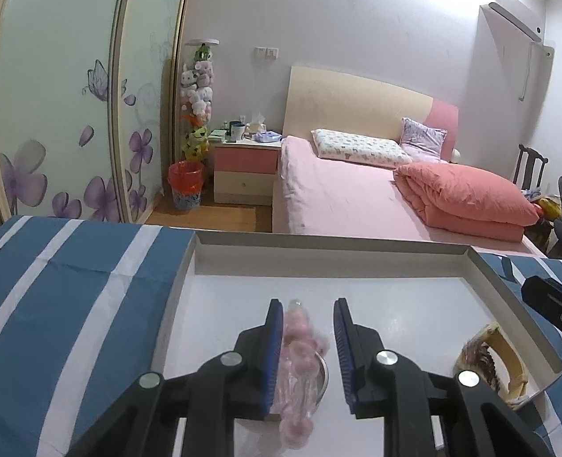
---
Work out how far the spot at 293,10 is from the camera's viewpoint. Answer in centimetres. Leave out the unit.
152.9

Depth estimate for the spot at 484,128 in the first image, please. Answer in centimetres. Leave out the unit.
193.4

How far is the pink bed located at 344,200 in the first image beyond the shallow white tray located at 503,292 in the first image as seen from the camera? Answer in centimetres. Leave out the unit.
94.8

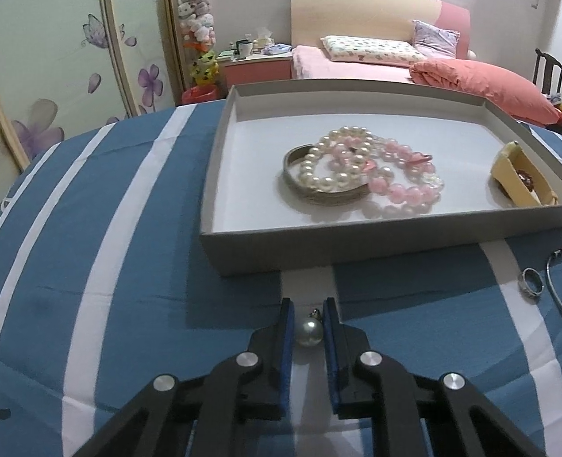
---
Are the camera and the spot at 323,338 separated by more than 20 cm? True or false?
False.

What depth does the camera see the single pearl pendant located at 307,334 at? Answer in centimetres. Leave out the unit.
11.3

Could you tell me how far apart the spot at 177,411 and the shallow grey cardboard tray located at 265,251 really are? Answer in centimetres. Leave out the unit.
8.2

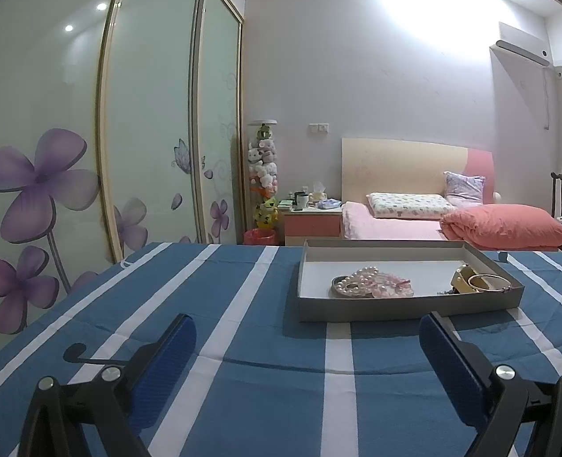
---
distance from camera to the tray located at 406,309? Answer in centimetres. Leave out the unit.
28.6

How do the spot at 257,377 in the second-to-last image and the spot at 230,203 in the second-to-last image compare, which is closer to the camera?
spot at 257,377 in the second-to-last image

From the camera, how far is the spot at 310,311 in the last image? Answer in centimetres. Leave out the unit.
30.2

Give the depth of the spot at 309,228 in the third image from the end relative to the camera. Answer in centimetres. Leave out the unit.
94.7

